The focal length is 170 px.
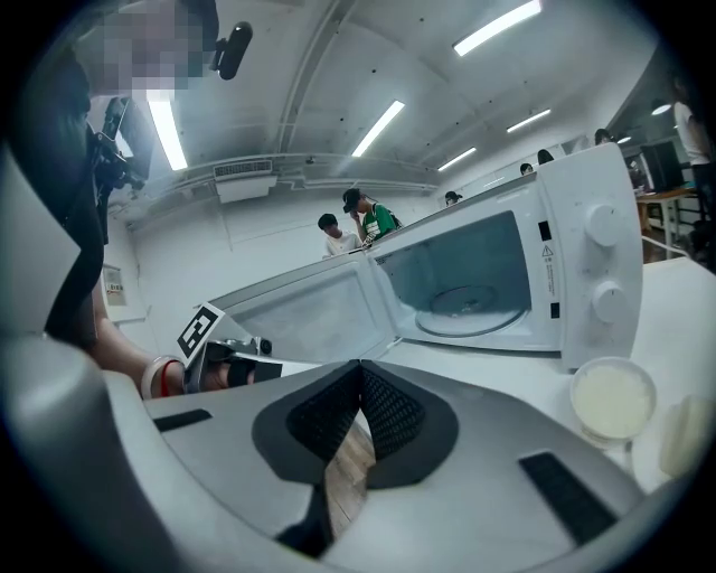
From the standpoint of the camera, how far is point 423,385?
7.0cm

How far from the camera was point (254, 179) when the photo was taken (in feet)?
7.37

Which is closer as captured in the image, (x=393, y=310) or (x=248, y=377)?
(x=248, y=377)

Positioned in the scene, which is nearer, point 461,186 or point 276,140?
point 276,140

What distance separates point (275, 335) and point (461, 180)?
5.91 m

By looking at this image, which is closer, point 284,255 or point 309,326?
point 309,326

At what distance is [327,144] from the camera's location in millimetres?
2928

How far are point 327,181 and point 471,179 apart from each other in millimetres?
4083

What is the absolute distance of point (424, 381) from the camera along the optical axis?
75 millimetres

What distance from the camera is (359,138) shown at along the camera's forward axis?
2973mm

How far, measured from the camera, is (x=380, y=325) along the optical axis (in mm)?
378

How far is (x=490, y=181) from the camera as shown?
354.1 cm

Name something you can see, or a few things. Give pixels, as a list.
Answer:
- glass turntable (463,299)

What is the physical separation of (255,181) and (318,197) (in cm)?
142.3

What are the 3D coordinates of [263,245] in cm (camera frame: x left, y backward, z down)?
(174.5, -275.6, -62.1)

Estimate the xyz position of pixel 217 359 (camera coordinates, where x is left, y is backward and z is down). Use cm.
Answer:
(13.8, -12.5, 7.7)

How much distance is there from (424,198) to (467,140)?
2.17 metres

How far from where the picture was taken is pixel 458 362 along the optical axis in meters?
0.26
